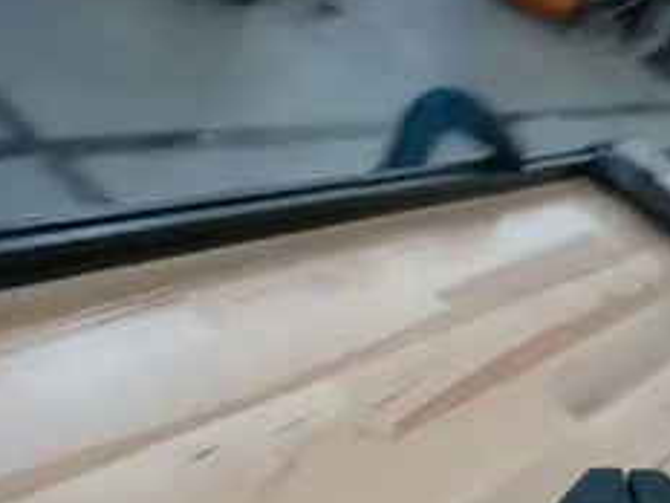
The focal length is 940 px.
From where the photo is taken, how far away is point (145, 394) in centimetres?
38.6

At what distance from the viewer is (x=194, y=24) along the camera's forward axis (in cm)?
338.1

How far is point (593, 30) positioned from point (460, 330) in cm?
534.1

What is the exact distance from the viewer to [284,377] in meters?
0.425

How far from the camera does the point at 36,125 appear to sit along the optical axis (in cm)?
240.7

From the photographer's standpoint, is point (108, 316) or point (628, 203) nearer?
point (108, 316)

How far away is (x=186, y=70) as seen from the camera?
302.3 cm

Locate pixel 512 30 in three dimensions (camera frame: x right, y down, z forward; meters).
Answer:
(0.988, -1.218, 5.220)

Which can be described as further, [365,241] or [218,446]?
[365,241]

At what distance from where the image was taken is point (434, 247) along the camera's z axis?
0.590 meters

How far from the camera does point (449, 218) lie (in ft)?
2.073

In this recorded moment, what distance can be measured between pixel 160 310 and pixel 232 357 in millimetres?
38

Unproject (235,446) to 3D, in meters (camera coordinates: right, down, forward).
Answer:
(-0.037, 0.076, 0.376)

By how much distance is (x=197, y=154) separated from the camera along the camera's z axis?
259.2 centimetres

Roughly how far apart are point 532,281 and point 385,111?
2.870 meters

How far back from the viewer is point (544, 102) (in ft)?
14.237

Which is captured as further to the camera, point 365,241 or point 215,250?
point 365,241

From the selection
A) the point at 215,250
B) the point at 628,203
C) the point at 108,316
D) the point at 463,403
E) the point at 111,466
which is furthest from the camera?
the point at 628,203

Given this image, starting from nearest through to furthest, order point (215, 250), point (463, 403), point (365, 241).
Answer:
point (463, 403)
point (215, 250)
point (365, 241)

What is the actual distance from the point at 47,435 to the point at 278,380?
10.3 centimetres

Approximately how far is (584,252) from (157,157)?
194.6cm

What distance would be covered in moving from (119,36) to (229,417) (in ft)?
9.224

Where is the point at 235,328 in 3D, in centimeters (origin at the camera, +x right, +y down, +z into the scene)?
(-4.3, 3.5, 44.3)
